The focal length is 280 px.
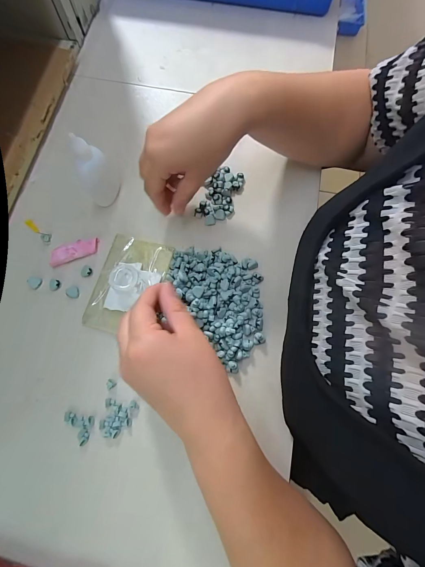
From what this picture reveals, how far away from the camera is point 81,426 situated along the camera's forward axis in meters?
0.269

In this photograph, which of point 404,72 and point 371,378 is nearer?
point 371,378

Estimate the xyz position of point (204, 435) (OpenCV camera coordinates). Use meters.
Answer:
(-0.005, 0.101, 0.189)

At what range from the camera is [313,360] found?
0.213 m

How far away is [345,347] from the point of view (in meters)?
0.195

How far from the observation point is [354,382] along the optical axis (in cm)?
18.3

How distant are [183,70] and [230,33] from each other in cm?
9.8

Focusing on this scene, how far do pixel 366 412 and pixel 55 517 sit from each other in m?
0.276

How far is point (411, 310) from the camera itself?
0.544 ft

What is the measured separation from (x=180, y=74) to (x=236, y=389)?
41.3cm

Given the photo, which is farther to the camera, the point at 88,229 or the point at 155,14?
the point at 155,14

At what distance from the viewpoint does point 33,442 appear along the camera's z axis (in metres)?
0.273

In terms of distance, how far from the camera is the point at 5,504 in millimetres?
255

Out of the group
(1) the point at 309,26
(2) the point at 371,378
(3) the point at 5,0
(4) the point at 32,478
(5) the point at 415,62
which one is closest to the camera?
(2) the point at 371,378

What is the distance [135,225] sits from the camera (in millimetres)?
328

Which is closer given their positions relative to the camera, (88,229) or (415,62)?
(415,62)

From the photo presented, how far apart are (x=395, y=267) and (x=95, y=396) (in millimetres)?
277

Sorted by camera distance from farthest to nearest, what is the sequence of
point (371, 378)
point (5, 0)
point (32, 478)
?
point (5, 0), point (32, 478), point (371, 378)

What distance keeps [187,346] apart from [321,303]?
0.354ft

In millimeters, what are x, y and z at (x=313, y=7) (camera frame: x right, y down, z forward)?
(146, -397, 410)

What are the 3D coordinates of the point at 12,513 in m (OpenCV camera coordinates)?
(-0.178, 0.205, 0.252)

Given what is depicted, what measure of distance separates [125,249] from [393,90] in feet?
0.971

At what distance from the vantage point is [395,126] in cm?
26.3
